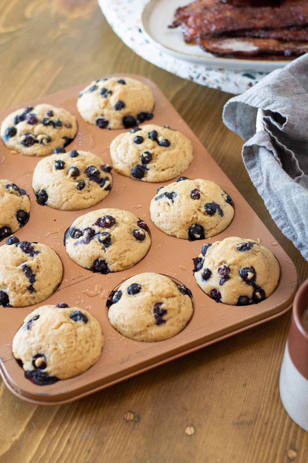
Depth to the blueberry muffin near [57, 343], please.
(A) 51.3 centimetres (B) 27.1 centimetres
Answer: A
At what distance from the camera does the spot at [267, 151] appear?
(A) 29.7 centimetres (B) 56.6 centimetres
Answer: B
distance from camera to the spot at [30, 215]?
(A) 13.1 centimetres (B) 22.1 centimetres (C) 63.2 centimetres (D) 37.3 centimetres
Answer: C
